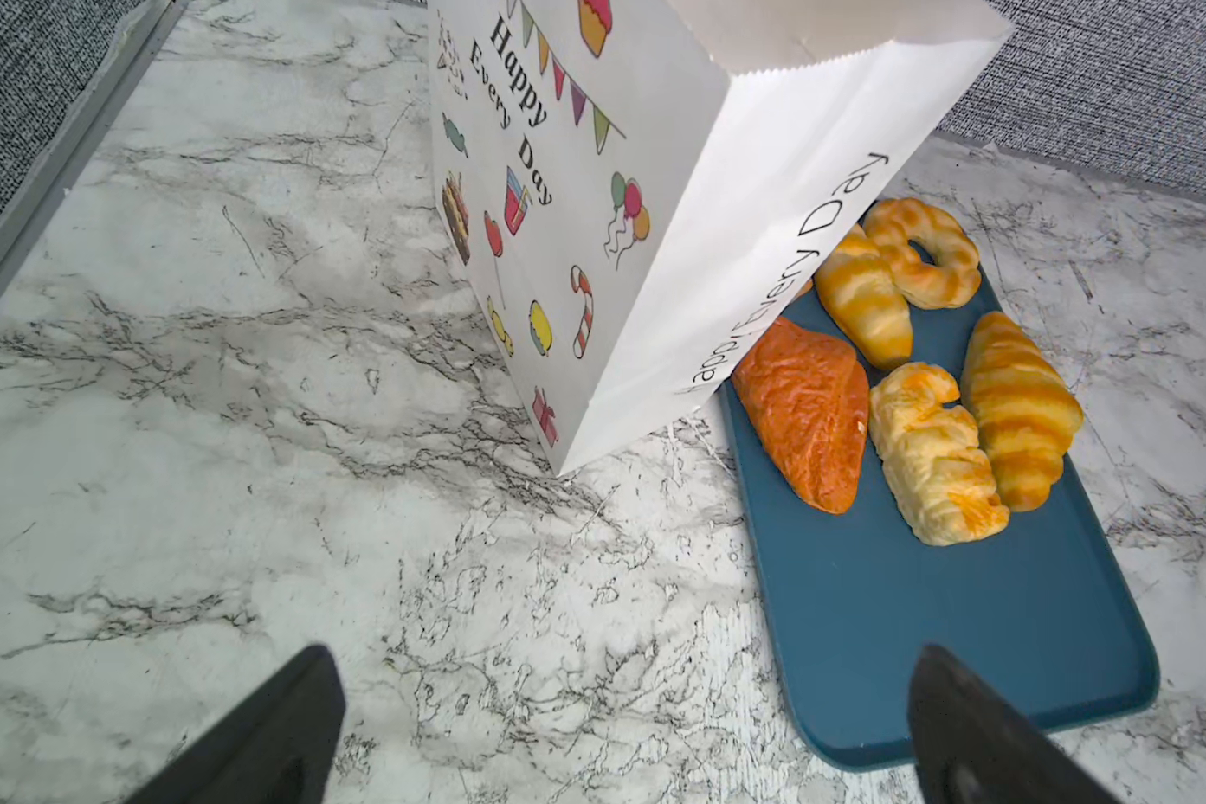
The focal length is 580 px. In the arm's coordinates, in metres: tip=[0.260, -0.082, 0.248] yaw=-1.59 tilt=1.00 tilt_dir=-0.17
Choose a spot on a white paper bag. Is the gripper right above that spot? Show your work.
White paper bag: at (706, 50)
Going straight down, the gripper lands at: (504, 695)
Offset right in the picture ≈ 0.017 m
Offset up in the picture ≈ 0.119 m
Picture right, in the arm's axes = (cos(yaw), sin(yaw)) = (cos(-1.59), sin(-1.59)) = (-0.019, -1.000)
Picture up, in the arm's axes = (-sin(yaw), cos(yaw)) = (1.000, -0.019)
Move = offset right × picture right + offset up × picture up = 0.017 × (-0.019, -1.000) + 0.119 × (1.000, -0.019) = (0.119, -0.019) m
Target = tip + move = (0.260, -0.082) + (0.119, -0.019) = (0.379, -0.101) m
Length of the move = √(0.119² + (-0.019)²) = 0.121 m
Lined up (within 0.02 m)? 0.121 ≥ 0.02, so no
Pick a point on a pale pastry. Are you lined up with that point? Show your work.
Pale pastry: at (937, 469)
Going straight down, the gripper lands at: (504, 695)
Offset right in the picture ≈ 0.256 m
Offset up in the picture ≈ 0.114 m
Picture right, in the arm's axes = (cos(yaw), sin(yaw)) = (cos(-1.59), sin(-1.59)) = (-0.019, -1.000)
Picture up, in the arm's axes = (-sin(yaw), cos(yaw)) = (1.000, -0.019)
Move = offset right × picture right + offset up × picture up = 0.256 × (-0.019, -1.000) + 0.114 × (1.000, -0.019) = (0.109, -0.258) m
Target = tip + move = (0.260, -0.082) + (0.109, -0.258) = (0.369, -0.340) m
Length of the move = √(0.109² + (-0.258)²) = 0.280 m
Lined up (within 0.02 m)? 0.280 ≥ 0.02, so no
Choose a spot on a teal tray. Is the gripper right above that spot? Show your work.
Teal tray: at (1023, 599)
Going straight down, the gripper lands at: (504, 695)
Offset right in the picture ≈ 0.337 m
Offset up in the picture ≈ 0.049 m
Picture right, in the arm's axes = (cos(yaw), sin(yaw)) = (cos(-1.59), sin(-1.59)) = (-0.019, -1.000)
Picture up, in the arm's axes = (-sin(yaw), cos(yaw)) = (1.000, -0.019)
Move = offset right × picture right + offset up × picture up = 0.337 × (-0.019, -1.000) + 0.049 × (1.000, -0.019) = (0.043, -0.338) m
Target = tip + move = (0.260, -0.082) + (0.043, -0.338) = (0.303, -0.420) m
Length of the move = √(0.043² + (-0.338)²) = 0.341 m
Lined up (within 0.02 m)? 0.341 ≥ 0.02, so no
